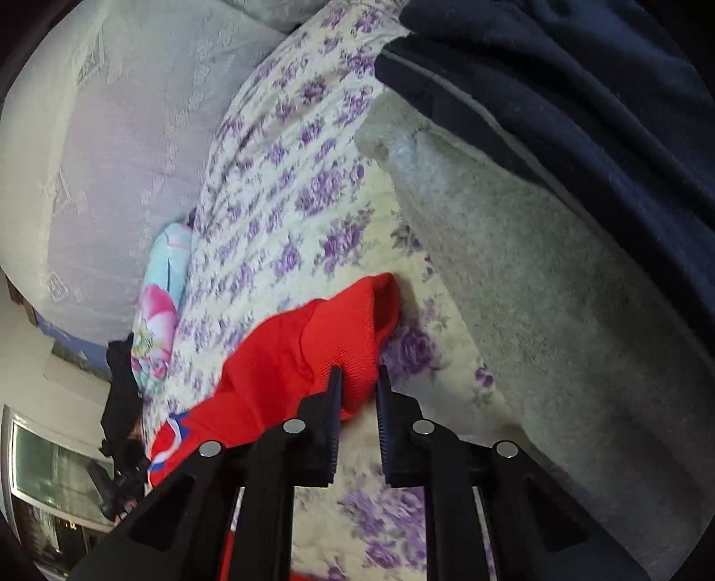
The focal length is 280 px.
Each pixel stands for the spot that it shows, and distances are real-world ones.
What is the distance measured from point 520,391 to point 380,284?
0.090m

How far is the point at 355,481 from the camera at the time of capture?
0.119m

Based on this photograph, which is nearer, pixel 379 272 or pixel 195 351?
pixel 379 272

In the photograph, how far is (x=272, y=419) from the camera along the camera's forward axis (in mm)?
145

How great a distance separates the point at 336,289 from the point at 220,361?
20.0 centimetres

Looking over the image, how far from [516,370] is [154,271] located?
772 millimetres

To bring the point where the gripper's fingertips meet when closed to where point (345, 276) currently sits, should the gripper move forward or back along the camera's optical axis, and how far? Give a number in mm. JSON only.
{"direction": "forward", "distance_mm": 60}

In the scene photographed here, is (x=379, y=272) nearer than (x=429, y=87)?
No

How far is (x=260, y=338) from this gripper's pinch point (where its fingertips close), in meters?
0.071

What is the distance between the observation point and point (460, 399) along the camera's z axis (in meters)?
0.104

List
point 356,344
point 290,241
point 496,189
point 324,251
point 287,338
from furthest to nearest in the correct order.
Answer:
1. point 290,241
2. point 324,251
3. point 287,338
4. point 356,344
5. point 496,189

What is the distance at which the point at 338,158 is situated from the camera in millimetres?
266

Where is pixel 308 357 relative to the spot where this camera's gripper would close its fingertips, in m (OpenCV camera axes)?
(-0.027, -0.010, 0.007)

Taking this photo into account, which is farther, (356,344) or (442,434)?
(356,344)

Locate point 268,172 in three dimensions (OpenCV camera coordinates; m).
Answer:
(-0.160, -0.234, 0.429)

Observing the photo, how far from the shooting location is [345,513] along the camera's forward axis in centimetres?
11.5

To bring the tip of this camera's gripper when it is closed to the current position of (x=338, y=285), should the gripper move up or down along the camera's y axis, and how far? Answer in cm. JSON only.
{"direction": "up", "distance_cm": 5.0}

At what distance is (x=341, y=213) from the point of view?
0.722ft

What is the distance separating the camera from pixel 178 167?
532mm

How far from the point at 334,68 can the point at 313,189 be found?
0.798ft

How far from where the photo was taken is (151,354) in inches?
18.38

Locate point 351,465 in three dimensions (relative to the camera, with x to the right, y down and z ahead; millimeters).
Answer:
(-4, 83, 124)

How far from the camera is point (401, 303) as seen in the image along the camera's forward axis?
147mm

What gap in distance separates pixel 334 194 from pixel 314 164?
0.340 feet

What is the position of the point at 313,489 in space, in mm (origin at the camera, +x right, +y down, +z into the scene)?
(-27, 109, 134)

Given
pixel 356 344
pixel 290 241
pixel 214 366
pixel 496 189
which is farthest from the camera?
pixel 214 366

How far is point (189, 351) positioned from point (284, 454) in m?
0.485
